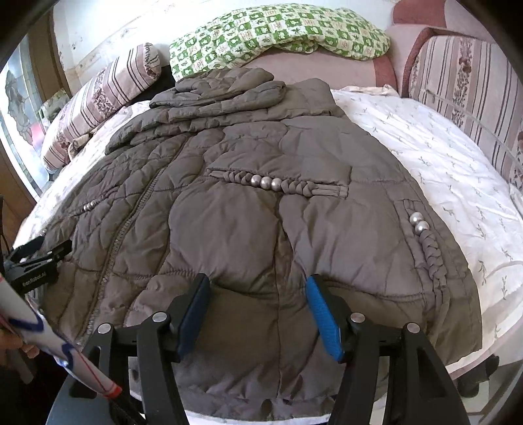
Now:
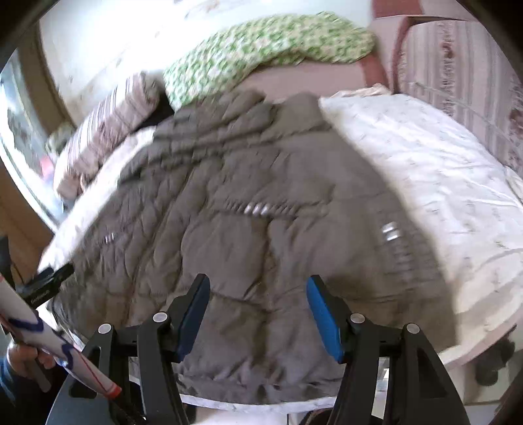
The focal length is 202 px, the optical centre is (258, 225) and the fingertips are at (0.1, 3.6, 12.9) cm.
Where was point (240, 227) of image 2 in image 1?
[246, 200]
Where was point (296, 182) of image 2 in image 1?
[309, 159]
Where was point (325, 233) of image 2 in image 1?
[349, 217]
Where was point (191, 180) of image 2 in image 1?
[186, 148]
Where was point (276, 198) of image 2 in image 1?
[287, 172]
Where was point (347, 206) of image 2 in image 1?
[369, 190]
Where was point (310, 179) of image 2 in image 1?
[326, 158]
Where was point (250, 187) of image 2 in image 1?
[256, 158]
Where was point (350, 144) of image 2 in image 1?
[366, 131]
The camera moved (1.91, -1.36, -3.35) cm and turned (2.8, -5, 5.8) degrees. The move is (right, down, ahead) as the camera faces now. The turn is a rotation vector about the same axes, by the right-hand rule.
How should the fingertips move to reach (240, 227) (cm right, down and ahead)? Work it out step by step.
In image 1: (246, 200)
Lens distortion: small
With the camera's turn undone = (246, 200) rotated by (-2.8, 5, -5.8) degrees = (262, 210)
Disparity in x = 262 - 240 = 22 px
Pixels from centre = 262 - 258 = 4 px
Depth = (focal length × move right - pixels from centre × move ahead) / disparity = (202 × 1.91 - 4 × (-3.35)) / 22 = (385.82 - (-13.4)) / 22 = 399.22 / 22 = 18.1 cm
Right of the camera = (x - centre x) × depth / focal length = (240 - 258) × 18.1 / 202 = -1.6 cm
Down from the camera = (y - centre y) × depth / focal length = (227 - 225) × 18.1 / 202 = 0.2 cm
From the fingertips = (right, down, depth) - fingertips = (-1.6, 0.2, 18.1) - (0.1, 3.6, 12.9) = (-1.7, -3.4, 5.2) cm
Would closing now pinch that exact spot? no
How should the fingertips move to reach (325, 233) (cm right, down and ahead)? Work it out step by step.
In image 1: (349, 217)
Lens distortion: small
With the camera's turn undone = (349, 217) rotated by (-2.8, 5, -5.8) degrees = (370, 216)
Disparity in x = 370 - 325 = 45 px
Pixels from centre = 370 - 258 = 112 px
Depth = (focal length × move right - pixels from centre × move ahead) / disparity = (202 × 1.91 - 112 × (-3.35)) / 45 = (385.82 - (-375.2)) / 45 = 761.02 / 45 = 16.9 cm
Right of the camera ≈ 5.8 cm
Down from the camera ≈ 0.6 cm
From the fingertips = (right, down, depth) - fingertips = (5.8, 0.6, 16.9) - (0.1, 3.6, 12.9) = (5.7, -3.0, 4.0) cm
Would closing now pinch that exact spot? no
